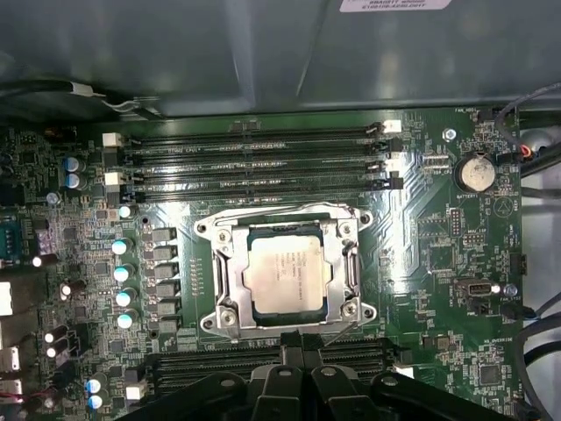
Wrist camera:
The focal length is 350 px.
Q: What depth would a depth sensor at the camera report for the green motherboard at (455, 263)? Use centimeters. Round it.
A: Roughly 21 centimetres.
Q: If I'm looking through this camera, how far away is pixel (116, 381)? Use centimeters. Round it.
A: Roughly 20 centimetres.
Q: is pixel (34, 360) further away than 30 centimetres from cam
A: No.
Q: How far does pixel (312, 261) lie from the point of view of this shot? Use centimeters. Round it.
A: Roughly 20 centimetres.
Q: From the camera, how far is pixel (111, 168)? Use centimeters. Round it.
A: Roughly 19 centimetres.
